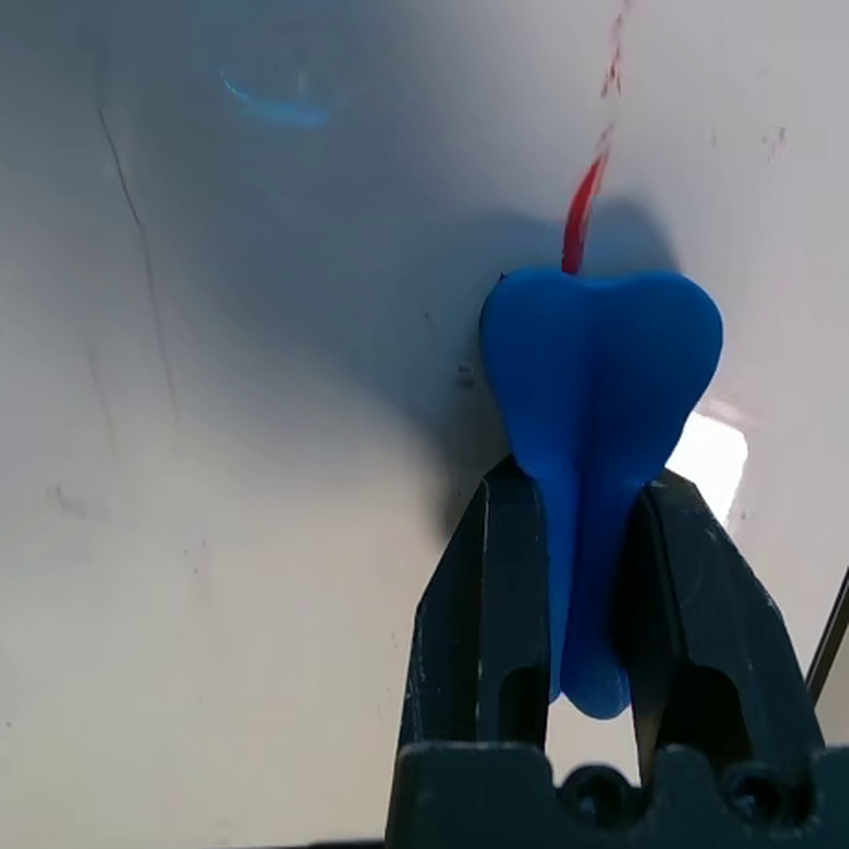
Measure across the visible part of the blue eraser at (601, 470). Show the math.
Actual span ≈ 6.8 cm
Opposite edges: (601, 279), (601, 717)
Apparent span = 717 - 279 = 438 px
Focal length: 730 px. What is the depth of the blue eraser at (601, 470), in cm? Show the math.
Depth = focal length · actual span / apparent span = 730 · 6.8 / 438 = 11.3 cm
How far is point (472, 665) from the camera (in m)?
0.077
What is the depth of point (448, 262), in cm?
11.2
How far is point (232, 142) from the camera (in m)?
0.094
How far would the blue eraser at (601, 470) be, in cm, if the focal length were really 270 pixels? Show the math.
Depth = focal length · actual span / apparent span = 270 · 6.8 / 438 = 4.2 cm
